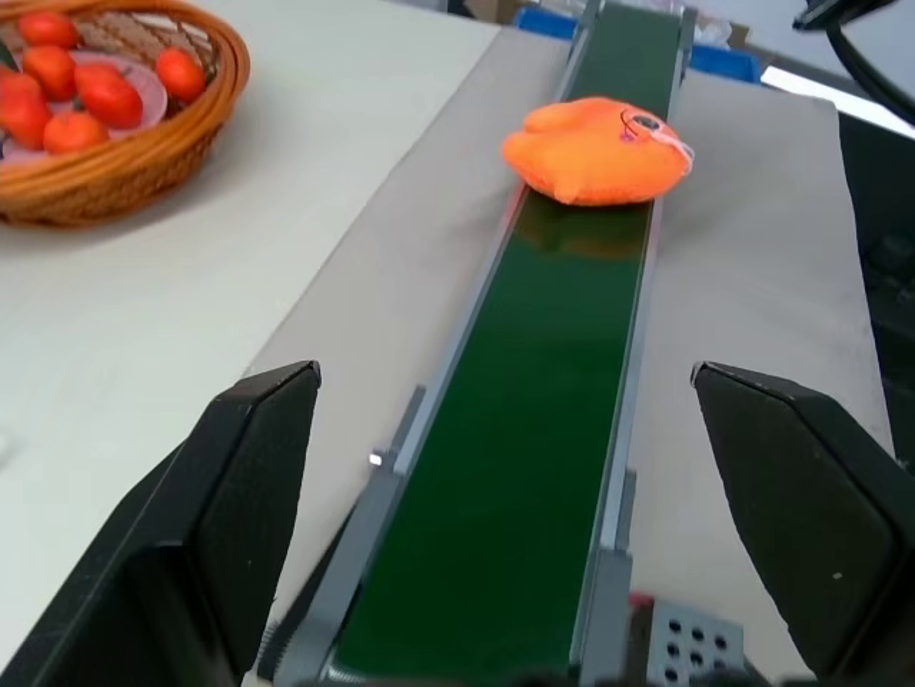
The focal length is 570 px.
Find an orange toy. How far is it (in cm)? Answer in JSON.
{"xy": [589, 150], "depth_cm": 32.5}
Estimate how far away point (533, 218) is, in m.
0.348
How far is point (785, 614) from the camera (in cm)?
7.6
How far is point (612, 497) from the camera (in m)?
0.231
